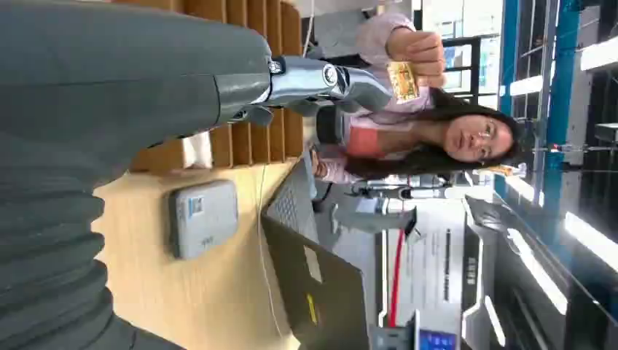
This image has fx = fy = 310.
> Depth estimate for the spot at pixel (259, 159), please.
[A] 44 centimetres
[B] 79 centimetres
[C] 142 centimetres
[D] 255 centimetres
[A]
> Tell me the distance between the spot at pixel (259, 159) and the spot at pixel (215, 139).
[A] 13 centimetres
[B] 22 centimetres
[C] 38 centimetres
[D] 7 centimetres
[D]
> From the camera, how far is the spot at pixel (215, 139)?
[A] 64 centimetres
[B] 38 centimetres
[B]
